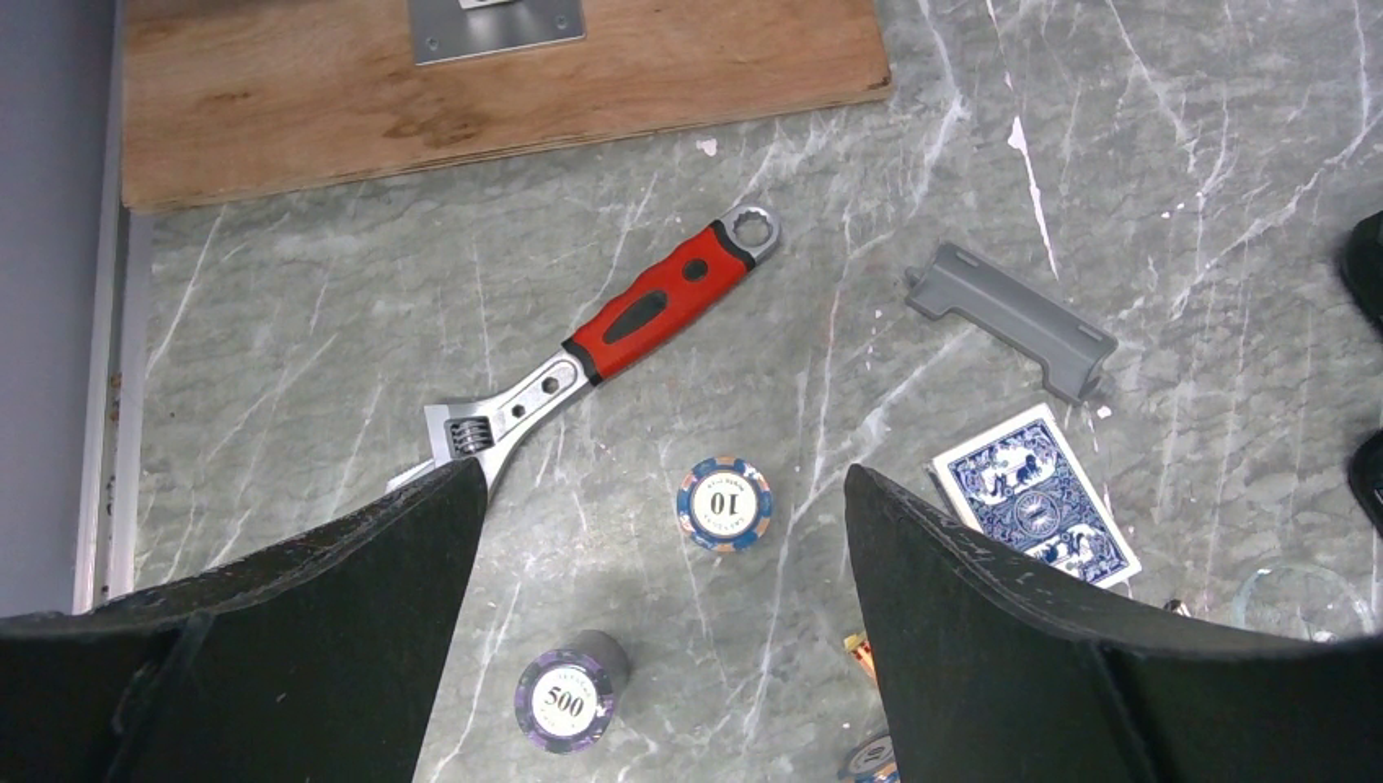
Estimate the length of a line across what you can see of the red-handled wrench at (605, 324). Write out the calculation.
Real size ~ 21.2 cm
Endpoints: (443, 464), (746, 204)
Size in pixels = sqrt((746 - 443)**2 + (464 - 204)**2) = 399 px
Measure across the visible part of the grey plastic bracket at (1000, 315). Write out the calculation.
Real size ~ 10.3 cm
Endpoints: (925, 270), (1096, 372)
Size in pixels = sqrt((1096 - 925)**2 + (372 - 270)**2) = 199 px
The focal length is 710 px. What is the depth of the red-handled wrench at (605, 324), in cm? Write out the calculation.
Distance = focal length * real size / size in pixels = 710 * 21.2 / 399 = 37.7 cm
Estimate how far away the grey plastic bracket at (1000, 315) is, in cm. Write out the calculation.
Distance = focal length * real size / size in pixels = 710 * 10.3 / 199 = 36.7 cm
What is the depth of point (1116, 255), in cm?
38.5
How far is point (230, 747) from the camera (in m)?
0.069
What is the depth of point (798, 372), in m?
0.375
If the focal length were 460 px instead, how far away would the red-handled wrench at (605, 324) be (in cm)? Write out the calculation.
Distance = focal length * real size / size in pixels = 460 * 21.2 / 399 = 24.4 cm
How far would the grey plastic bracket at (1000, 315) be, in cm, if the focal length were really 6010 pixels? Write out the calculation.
Distance = focal length * real size / size in pixels = 6010 * 10.3 / 199 = 311.1 cm
